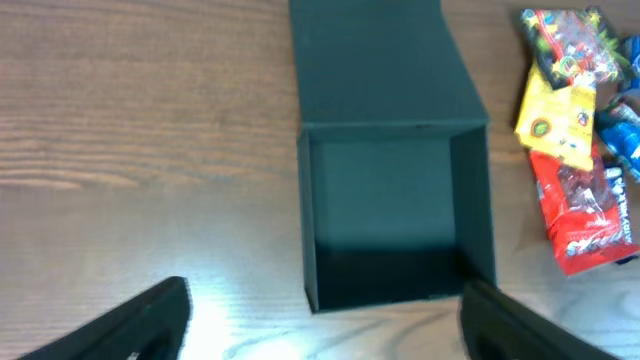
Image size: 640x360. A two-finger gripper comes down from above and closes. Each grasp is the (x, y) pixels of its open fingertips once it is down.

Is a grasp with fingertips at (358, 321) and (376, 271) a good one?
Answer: Yes

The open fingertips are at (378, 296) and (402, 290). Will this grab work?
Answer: No

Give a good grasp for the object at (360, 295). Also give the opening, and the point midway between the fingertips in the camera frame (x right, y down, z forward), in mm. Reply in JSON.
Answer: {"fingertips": [[388, 306], [393, 280]], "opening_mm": 29, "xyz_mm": [78, 130, 371]}

